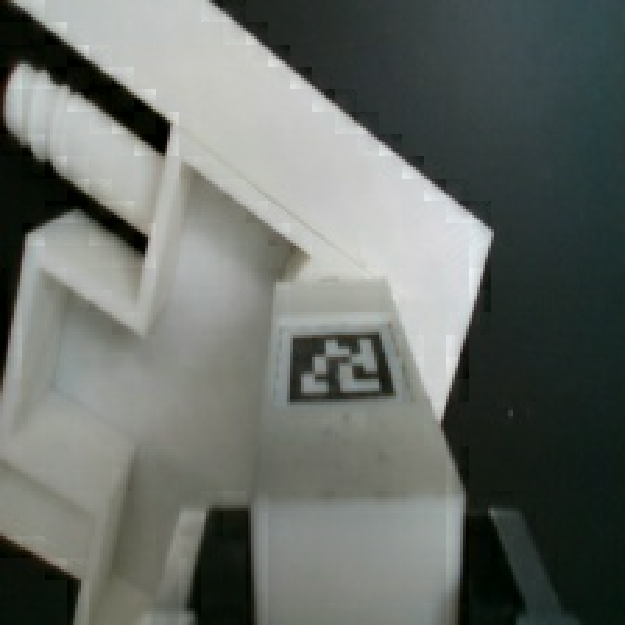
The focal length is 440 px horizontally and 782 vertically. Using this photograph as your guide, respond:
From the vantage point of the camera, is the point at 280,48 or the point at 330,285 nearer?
the point at 330,285

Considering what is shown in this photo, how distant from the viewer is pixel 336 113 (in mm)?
128

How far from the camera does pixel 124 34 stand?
0.122 meters

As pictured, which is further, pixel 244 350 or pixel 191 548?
pixel 244 350

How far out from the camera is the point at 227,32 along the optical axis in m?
0.123

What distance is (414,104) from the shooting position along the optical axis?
160 millimetres

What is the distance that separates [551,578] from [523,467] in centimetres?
3.3

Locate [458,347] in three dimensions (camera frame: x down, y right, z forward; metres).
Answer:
(0.007, 0.045, 0.141)

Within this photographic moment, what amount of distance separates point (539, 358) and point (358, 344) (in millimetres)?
115

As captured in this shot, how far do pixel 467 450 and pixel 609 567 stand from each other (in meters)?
0.074

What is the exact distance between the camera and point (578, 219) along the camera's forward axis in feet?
0.557

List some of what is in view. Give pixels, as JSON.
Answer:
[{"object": "tagged chair block", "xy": [350, 419]}]

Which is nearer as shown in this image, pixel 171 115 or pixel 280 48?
pixel 171 115

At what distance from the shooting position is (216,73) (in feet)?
0.408

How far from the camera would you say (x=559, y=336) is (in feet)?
0.577

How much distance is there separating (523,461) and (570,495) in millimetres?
23

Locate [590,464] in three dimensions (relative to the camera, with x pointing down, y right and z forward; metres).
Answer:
(0.037, 0.114, 0.184)

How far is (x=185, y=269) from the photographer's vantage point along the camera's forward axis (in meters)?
0.161
